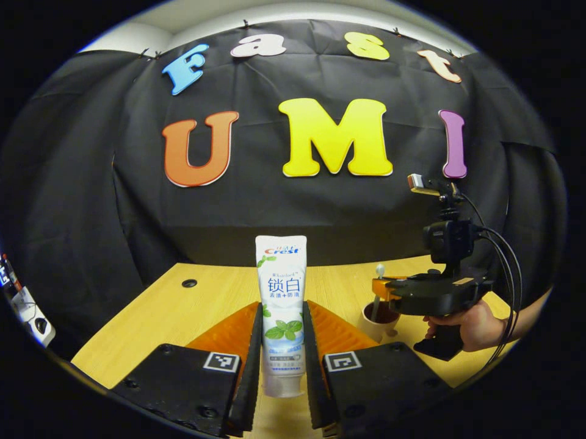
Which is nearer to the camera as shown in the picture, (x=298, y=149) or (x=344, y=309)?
(x=344, y=309)

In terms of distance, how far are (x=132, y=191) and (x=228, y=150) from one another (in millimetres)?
404

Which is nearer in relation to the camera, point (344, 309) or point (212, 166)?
point (344, 309)

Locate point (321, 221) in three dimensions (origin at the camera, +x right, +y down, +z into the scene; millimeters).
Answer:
(88, 7, 590)

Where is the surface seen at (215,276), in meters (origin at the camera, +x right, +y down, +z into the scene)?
(-0.243, 0.203, 0.556)

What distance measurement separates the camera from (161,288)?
45.9 cm

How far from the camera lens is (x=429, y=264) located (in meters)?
0.563

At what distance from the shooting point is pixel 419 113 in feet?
1.626

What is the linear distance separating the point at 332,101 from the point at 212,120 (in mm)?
395

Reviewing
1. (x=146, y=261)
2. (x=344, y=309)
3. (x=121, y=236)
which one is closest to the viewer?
(x=344, y=309)

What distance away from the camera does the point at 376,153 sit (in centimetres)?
54.0

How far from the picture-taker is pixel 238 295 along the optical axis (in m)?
0.470

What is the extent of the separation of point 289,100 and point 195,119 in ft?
1.064

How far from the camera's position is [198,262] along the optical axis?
62.0 cm

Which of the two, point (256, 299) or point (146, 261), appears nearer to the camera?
point (256, 299)

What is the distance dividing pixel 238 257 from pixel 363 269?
0.414m

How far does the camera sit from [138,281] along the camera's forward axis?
590 mm

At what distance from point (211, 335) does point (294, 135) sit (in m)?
0.585

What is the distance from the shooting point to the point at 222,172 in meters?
0.563

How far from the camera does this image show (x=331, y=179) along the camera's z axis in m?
0.568

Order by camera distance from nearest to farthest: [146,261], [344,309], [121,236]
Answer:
1. [344,309]
2. [121,236]
3. [146,261]

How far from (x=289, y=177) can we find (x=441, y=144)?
0.570 m

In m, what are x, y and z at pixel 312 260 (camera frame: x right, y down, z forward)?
(0.065, 0.152, 0.621)
